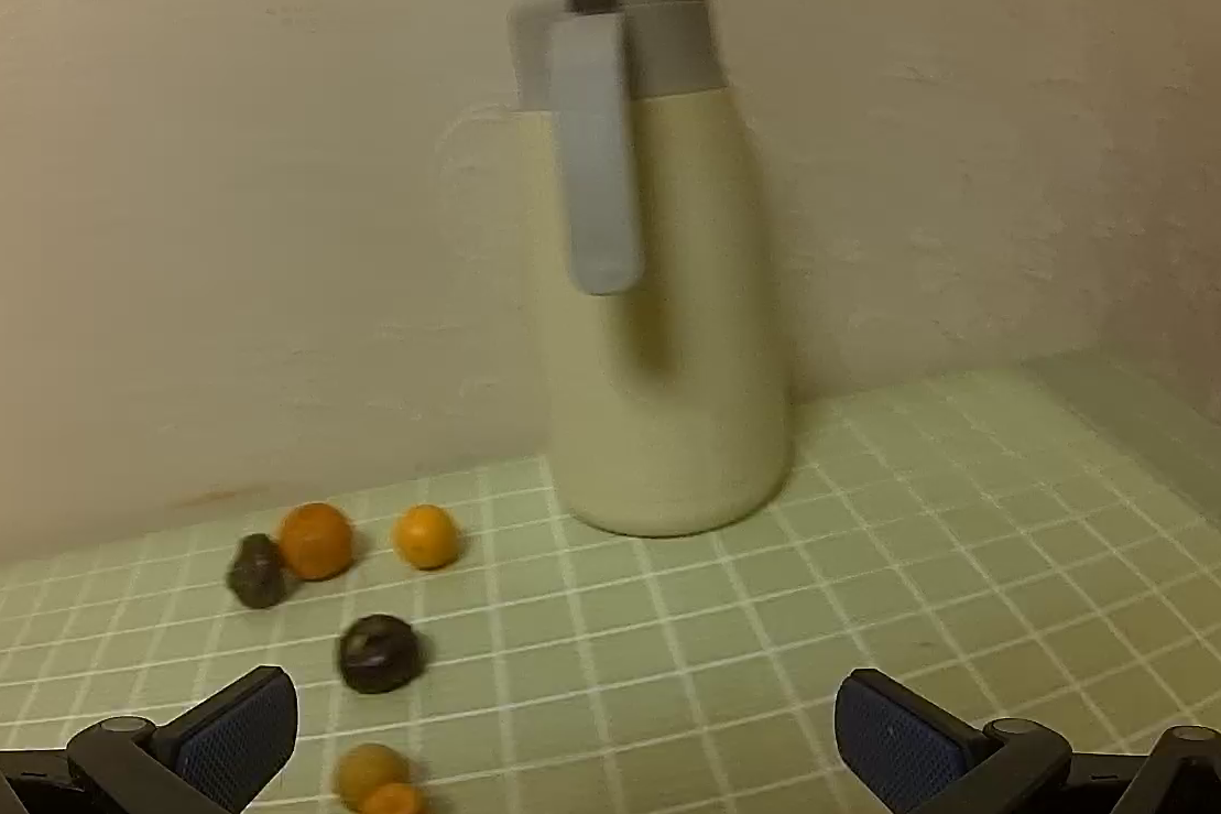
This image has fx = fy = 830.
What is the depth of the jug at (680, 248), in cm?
39.4
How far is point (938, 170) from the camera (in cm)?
49.0
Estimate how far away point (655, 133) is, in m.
0.328
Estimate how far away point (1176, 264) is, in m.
0.542
